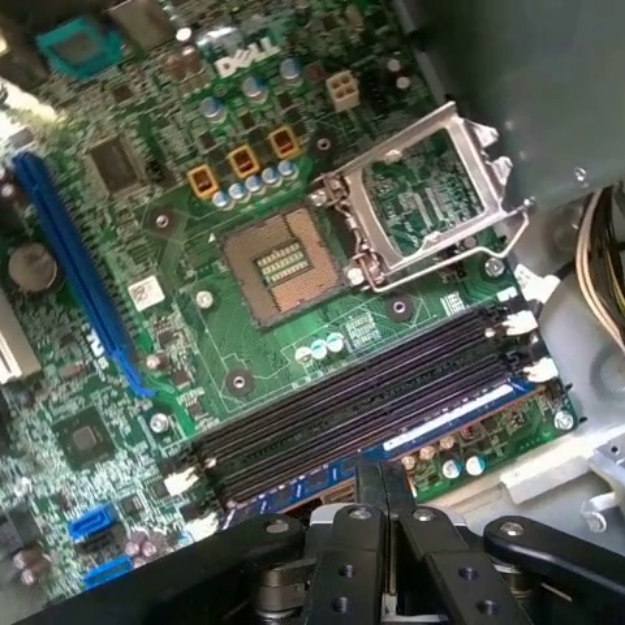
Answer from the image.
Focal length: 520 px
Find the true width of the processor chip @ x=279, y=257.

I'd put it at 3.8 cm.

